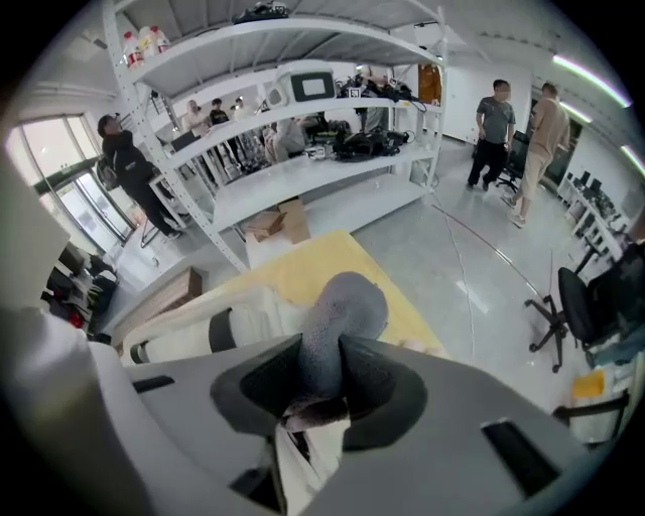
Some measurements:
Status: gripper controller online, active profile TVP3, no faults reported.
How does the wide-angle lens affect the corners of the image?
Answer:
They are darkened
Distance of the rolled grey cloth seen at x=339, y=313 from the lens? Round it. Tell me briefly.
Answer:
Close to 4 in.
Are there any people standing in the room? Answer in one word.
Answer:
Yes
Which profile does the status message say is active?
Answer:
TVP3
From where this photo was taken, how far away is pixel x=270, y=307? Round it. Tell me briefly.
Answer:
Around 7 in.
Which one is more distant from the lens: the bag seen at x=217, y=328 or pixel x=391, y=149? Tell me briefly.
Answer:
I'd go with pixel x=391, y=149.
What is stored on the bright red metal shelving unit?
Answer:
The shelving unit is white, not red, and it holds various equipment and cardboard boxes.
